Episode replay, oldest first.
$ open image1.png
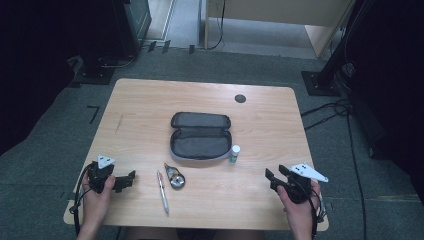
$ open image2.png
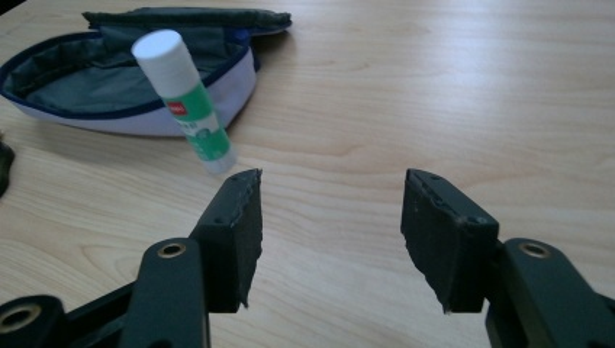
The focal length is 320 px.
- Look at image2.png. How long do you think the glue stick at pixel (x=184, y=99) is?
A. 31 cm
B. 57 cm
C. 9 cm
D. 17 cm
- C. 9 cm
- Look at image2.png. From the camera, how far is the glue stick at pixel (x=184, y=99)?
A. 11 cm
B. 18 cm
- B. 18 cm
